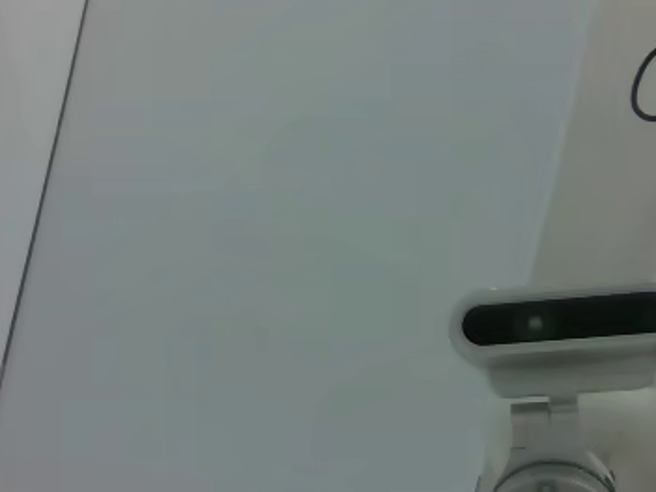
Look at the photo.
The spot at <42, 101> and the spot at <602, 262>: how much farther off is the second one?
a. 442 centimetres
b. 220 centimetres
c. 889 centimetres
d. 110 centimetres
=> d. 110 centimetres
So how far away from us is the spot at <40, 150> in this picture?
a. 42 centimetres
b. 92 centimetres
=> b. 92 centimetres
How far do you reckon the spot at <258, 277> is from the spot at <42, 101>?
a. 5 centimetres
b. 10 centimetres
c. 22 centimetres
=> c. 22 centimetres
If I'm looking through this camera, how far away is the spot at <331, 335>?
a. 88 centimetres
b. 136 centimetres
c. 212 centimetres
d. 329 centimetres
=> a. 88 centimetres
